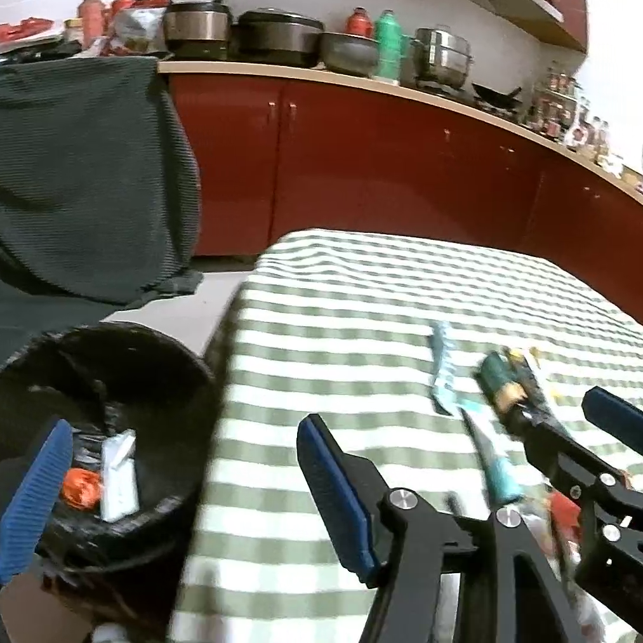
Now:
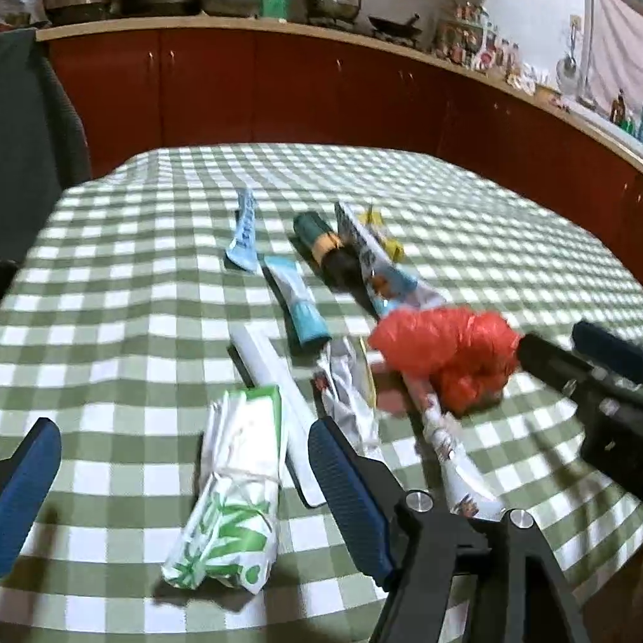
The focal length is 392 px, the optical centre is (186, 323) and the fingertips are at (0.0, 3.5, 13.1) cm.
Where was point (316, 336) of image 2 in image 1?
[515, 496]
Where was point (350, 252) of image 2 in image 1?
[530, 403]
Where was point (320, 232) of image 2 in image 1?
[507, 379]
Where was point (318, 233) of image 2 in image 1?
[505, 381]
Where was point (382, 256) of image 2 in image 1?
[555, 415]
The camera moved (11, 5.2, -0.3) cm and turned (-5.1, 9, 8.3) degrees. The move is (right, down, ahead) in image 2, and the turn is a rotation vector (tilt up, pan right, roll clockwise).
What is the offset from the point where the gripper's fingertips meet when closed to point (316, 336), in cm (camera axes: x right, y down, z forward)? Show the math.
Match in image 1: (515, 496)
Lens distortion: too large to triangulate
Depth ≈ 18.8 cm
Right of the camera ≈ 6.5 cm
Down from the camera ≈ 0.7 cm
From the fingertips = (right, down, depth) − fingertips = (6.5, 0.7, 18.8) − (0.0, 3.5, 13.1) = (6.5, -2.8, 5.7) cm
Between the fingers? no
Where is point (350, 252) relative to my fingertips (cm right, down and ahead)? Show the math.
Match in image 1: (530, 403)
Lens distortion: too large to triangulate
Depth ≈ 23.4 cm
Right of the camera ≈ 10.6 cm
Down from the camera ≈ -4.6 cm
From the fingertips = (right, down, depth) − fingertips = (10.6, -4.6, 23.4) − (0.0, 3.5, 13.1) = (10.6, -8.1, 10.3) cm
Between the fingers? no
